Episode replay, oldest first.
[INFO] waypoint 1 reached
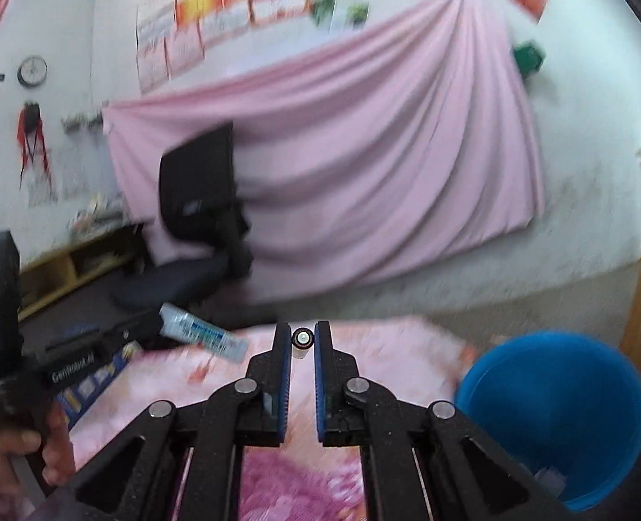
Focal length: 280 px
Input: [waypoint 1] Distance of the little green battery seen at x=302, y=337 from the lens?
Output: About 12.0 cm from the camera.
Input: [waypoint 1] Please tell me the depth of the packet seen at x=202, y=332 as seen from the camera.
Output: It's 20.8 cm away.
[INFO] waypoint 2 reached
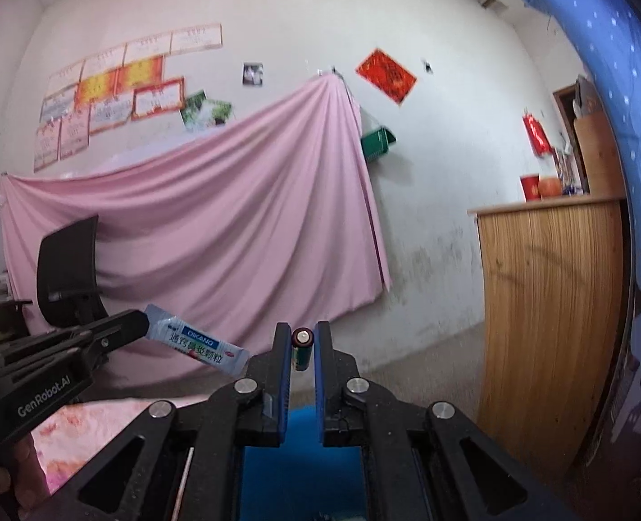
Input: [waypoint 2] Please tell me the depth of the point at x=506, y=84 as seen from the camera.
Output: It's roughly 170.4 cm from the lens.
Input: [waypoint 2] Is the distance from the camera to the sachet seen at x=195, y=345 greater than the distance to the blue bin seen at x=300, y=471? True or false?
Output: False
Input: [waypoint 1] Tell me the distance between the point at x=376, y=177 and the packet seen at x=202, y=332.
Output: approx 90.7 cm
